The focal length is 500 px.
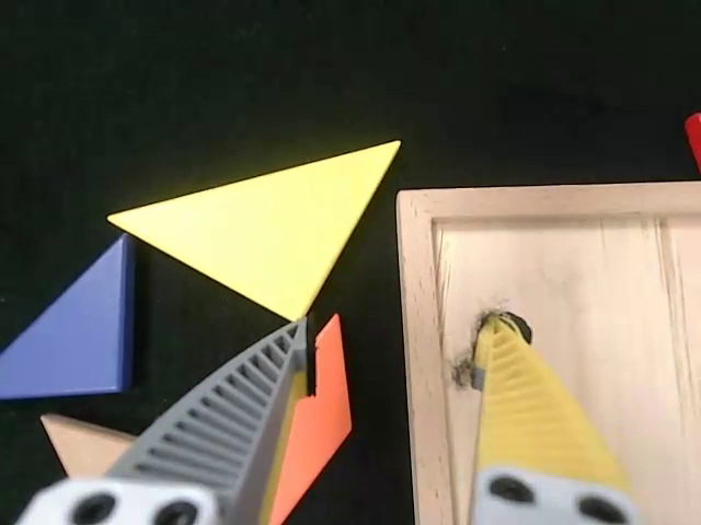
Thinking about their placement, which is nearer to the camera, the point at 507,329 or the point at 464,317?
the point at 507,329

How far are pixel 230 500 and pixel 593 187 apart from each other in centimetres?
14.0

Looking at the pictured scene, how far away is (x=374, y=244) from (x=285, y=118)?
0.170 feet

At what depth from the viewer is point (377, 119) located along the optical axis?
167mm

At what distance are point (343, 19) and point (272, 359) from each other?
4.87 inches

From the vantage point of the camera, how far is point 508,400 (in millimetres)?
99

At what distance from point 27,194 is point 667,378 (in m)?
0.21

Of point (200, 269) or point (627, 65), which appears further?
point (627, 65)

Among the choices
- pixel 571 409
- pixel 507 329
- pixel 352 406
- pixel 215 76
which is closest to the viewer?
pixel 571 409

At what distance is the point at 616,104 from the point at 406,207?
8.3 cm

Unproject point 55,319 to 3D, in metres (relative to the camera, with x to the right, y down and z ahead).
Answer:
(-0.081, 0.018, 0.142)

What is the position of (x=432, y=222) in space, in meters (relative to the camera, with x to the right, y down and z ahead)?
(0.029, -0.011, 0.157)

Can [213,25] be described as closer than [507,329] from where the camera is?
No

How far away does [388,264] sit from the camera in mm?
157

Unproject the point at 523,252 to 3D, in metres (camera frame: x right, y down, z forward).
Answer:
(0.058, -0.001, 0.157)

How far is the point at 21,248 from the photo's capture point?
15.5cm

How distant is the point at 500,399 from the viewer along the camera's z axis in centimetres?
10.0

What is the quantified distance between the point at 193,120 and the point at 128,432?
0.10 m

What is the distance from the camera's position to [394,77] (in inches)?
6.71

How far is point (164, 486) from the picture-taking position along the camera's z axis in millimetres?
73

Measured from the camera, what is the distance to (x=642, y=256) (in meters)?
0.16

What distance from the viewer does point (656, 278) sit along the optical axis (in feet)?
0.52

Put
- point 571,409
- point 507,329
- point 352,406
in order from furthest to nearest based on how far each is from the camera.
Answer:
1. point 352,406
2. point 507,329
3. point 571,409
